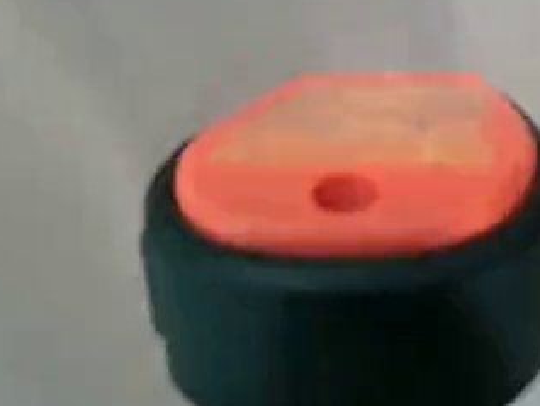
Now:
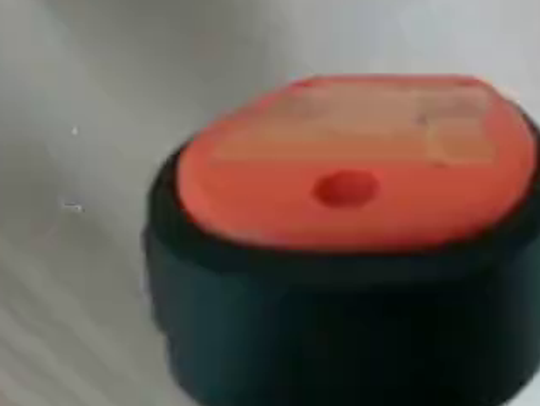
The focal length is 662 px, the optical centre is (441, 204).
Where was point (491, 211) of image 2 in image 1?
moved
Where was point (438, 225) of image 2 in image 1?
moved
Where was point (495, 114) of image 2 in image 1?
moved
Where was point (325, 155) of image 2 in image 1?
moved
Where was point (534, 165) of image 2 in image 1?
on the gripper
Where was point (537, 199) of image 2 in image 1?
on the gripper
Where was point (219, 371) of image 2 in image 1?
on the gripper
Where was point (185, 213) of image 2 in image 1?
on the gripper
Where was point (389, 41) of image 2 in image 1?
out of view
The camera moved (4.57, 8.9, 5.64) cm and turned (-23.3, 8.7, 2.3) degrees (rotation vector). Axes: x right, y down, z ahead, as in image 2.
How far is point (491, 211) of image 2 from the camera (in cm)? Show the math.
Same point in image 1: it moved, so can't triangulate
Depth by eye ≈ 8.0 cm
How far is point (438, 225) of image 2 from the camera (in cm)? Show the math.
Same point in image 1: it moved, so can't triangulate
Depth by eye ≈ 7.8 cm
